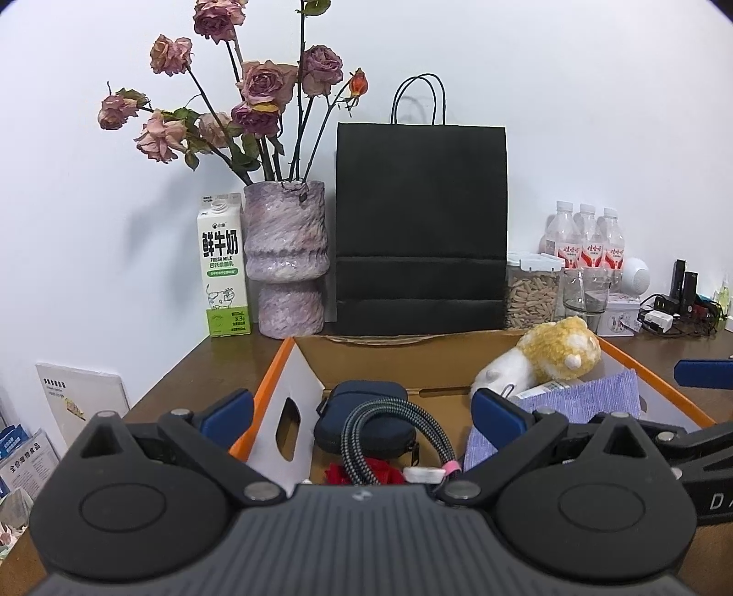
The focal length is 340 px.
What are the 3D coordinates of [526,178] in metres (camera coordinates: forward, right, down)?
(0.559, 0.307, -0.240)

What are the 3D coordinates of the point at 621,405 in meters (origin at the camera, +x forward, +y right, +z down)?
(0.189, 0.188, 0.072)

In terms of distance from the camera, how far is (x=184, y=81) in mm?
515

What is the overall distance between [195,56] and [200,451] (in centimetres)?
75.2

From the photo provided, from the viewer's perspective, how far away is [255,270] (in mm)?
492

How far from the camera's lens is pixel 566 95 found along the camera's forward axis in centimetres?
50.3

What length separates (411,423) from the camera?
231mm

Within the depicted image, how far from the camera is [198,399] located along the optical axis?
35.2 cm

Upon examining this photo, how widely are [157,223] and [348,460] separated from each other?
2.087 feet

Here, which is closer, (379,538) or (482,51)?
(379,538)

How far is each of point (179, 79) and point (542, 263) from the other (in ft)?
2.53

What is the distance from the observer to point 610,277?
0.55m

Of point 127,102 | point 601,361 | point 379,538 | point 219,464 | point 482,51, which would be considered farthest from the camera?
point 482,51

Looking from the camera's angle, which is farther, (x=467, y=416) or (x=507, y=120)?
(x=507, y=120)

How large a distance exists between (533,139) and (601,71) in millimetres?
289

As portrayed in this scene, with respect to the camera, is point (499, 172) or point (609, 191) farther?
point (609, 191)

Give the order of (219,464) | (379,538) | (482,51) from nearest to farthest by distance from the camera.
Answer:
(379,538) < (219,464) < (482,51)

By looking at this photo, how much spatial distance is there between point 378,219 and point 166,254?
44.4cm

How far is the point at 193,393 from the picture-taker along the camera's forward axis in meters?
0.36

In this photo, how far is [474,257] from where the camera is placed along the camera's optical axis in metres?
0.48

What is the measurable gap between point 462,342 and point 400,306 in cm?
17.2

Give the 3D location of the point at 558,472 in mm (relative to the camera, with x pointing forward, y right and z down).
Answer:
(58, 42, 35)

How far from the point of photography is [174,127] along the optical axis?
1.146ft
